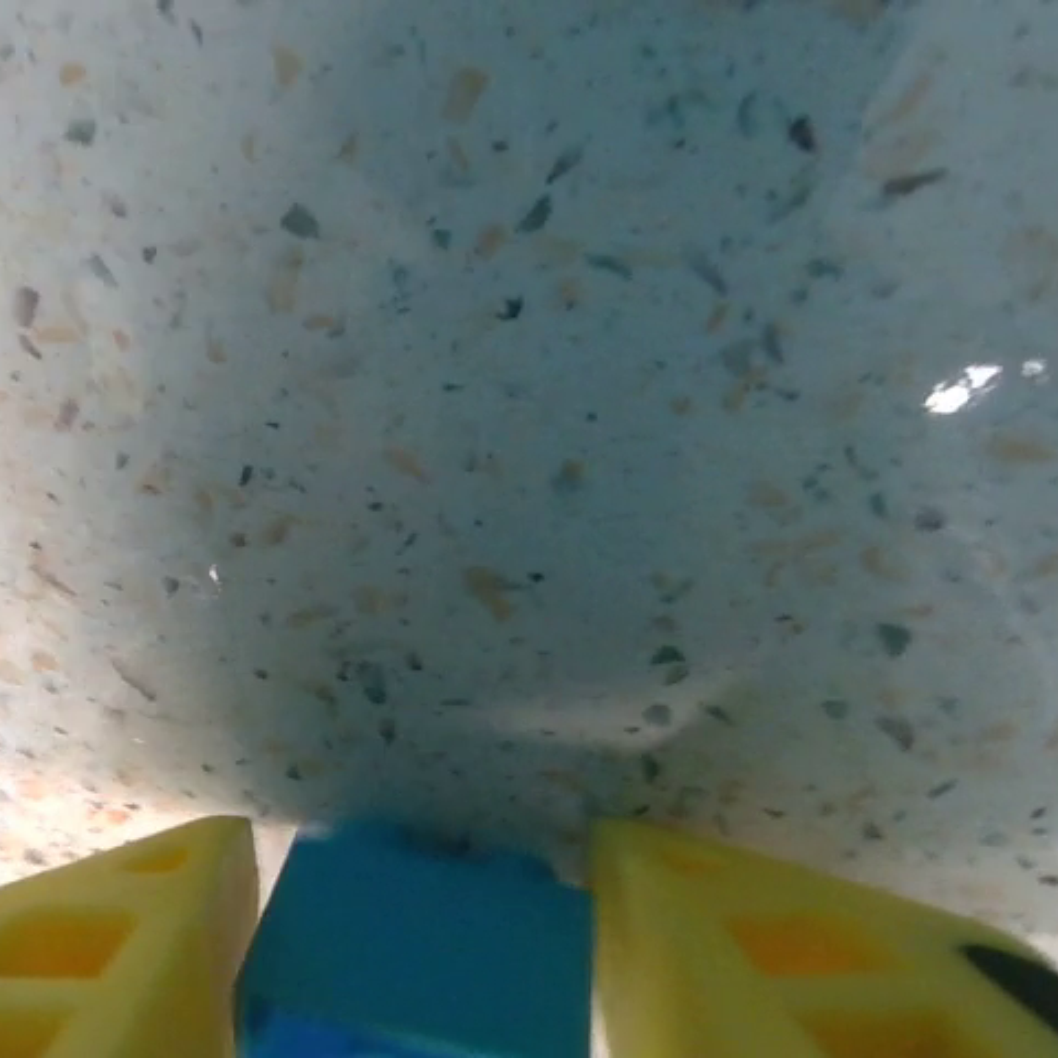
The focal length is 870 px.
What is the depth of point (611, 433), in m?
0.068
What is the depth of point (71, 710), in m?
0.098
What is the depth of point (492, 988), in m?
0.080
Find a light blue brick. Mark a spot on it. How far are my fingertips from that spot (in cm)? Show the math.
Where the fingertips would meet: pixel (419, 858), depth ≈ 9.3 cm
Light blue brick: pixel (415, 962), depth ≈ 8.3 cm
Forward = object depth − fingertip depth = 8.3 − 9.3 = -1.0 cm
Right of the fingertips ≈ -0.1 cm
Down from the fingertips ≈ 0.6 cm
Straight-line distance = √(forward² + right² + down²) = √((-1.0)² + (-0.1)² + 0.6²) = 1.2 cm
